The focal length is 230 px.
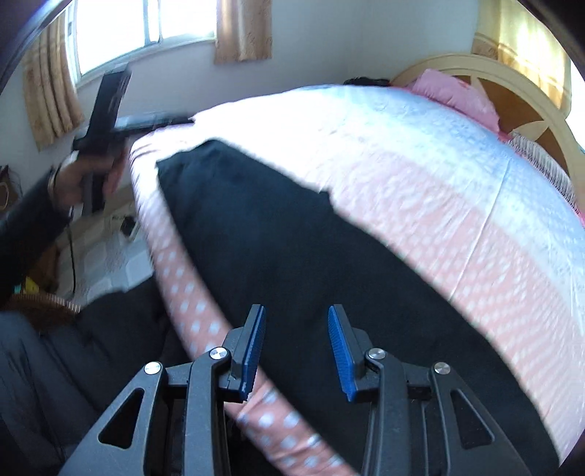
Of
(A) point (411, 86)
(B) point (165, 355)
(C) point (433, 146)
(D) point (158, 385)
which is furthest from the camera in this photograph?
(A) point (411, 86)

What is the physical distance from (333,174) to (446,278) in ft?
0.703

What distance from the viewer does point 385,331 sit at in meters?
0.167

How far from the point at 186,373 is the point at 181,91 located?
58.73 inches

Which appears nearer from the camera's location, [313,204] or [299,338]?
[299,338]

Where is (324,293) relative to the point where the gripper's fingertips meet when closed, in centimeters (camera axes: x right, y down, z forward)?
(2.4, -0.1, 6.2)

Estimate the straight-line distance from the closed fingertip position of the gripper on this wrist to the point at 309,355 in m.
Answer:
0.052

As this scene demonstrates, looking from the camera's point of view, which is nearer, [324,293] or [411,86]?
[324,293]

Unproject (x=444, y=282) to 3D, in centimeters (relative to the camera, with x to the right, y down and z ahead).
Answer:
(16.2, 3.3, 20.4)

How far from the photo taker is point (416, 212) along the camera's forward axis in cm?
27.5

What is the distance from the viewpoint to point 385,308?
18.2 cm

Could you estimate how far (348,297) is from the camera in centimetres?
18.9

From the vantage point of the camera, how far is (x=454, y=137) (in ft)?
1.723

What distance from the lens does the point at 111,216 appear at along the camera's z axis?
3.580ft

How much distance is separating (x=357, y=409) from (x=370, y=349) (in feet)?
0.304

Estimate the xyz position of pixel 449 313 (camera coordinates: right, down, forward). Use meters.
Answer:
(0.147, 0.058, 0.172)

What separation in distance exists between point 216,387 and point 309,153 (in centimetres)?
37.0

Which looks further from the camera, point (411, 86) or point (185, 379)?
point (411, 86)

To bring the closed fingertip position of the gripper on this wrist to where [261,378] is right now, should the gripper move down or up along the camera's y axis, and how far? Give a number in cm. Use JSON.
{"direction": "down", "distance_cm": 6.1}

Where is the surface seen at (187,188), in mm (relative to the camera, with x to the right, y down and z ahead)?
(-152, -90, 282)

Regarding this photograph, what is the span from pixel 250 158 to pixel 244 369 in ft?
1.023

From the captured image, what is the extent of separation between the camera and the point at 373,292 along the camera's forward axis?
7.57 inches

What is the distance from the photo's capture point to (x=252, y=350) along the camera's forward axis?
84mm

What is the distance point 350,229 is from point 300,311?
104 mm

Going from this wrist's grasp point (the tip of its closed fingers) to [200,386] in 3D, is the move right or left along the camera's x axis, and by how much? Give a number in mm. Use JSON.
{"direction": "left", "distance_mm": 32}

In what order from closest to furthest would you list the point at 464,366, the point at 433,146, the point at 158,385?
the point at 158,385 < the point at 464,366 < the point at 433,146

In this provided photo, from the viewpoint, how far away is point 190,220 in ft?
0.813
